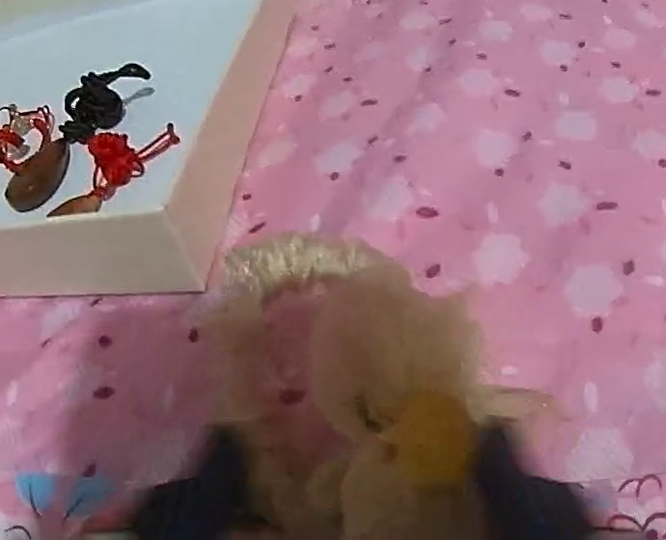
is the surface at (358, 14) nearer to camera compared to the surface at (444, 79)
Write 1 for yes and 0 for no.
0

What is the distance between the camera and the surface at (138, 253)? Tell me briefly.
6.2 inches or so.

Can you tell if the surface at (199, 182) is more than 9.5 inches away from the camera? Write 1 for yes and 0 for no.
0

